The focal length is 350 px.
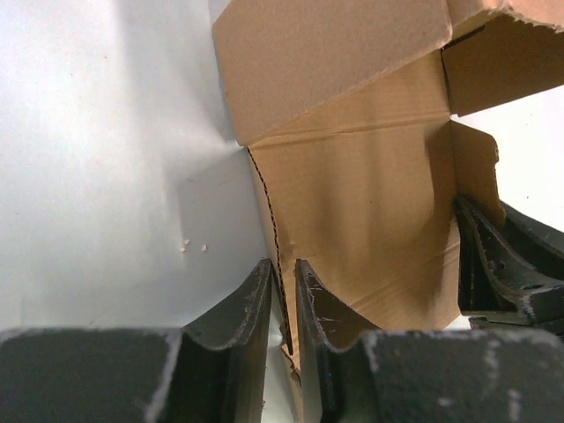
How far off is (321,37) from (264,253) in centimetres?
9.4

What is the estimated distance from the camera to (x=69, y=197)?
0.366 feet

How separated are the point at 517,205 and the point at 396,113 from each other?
0.696 ft

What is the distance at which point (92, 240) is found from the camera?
0.379ft

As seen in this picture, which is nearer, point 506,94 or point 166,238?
point 166,238

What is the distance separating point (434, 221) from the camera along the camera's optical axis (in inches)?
8.78

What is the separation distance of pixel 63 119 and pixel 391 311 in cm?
18.3

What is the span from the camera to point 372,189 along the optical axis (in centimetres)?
18.4

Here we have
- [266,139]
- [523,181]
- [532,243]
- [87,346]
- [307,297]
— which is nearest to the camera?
[87,346]

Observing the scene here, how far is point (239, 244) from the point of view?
0.490 feet

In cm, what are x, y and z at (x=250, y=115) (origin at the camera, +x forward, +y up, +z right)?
(12.8, 3.8, -1.2)

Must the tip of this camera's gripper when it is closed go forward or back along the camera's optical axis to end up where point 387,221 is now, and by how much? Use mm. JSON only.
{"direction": "forward", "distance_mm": 43}

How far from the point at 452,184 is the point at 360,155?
0.099 meters

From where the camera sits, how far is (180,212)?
134 mm

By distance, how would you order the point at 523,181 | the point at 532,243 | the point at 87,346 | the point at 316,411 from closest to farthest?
the point at 87,346 < the point at 316,411 < the point at 532,243 < the point at 523,181

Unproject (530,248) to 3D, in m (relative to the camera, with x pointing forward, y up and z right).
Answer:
(0.187, -0.017, 0.137)

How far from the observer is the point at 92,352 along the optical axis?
3.2 centimetres

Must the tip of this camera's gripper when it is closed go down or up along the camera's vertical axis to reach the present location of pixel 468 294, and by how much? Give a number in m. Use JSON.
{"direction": "down", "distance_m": 0.034}

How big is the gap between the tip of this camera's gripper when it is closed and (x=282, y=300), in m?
0.019

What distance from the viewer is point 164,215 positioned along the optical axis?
13.0 cm

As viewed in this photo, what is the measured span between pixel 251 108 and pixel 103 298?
8.5 centimetres

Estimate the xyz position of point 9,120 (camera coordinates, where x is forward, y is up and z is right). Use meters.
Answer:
(0.102, 0.030, -0.083)

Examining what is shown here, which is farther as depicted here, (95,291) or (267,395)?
(267,395)

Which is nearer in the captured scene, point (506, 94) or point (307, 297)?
point (307, 297)

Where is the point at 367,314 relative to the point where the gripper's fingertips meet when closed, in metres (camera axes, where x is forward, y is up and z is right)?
(0.036, -0.035, 0.047)

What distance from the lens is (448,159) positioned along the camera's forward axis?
23.3 cm

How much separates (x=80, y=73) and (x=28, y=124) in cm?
2.4
